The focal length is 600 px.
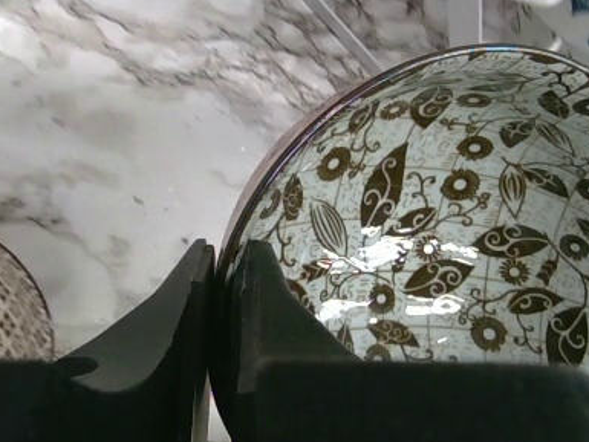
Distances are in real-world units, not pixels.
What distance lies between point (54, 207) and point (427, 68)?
0.213m

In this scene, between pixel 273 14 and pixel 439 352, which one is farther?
pixel 273 14

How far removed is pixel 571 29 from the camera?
0.227 meters

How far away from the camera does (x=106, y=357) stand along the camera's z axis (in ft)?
0.258

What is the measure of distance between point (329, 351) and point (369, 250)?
10.4 centimetres

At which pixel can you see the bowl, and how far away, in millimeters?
[484,202], 181 millimeters

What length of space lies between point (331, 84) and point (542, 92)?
0.189 metres

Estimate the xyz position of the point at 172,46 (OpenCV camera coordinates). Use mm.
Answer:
(-61, -86, 289)

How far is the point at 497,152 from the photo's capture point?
17.2cm

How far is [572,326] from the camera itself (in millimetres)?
176

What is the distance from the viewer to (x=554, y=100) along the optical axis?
5.92 inches

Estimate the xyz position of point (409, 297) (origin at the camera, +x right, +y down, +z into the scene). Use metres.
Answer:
(0.035, 0.023, 0.188)

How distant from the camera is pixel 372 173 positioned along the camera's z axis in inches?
6.81

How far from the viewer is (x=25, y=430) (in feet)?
0.103

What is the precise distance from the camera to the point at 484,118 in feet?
0.538

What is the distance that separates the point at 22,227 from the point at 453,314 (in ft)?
0.667

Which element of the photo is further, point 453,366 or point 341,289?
point 341,289

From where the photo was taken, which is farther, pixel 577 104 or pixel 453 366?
pixel 577 104
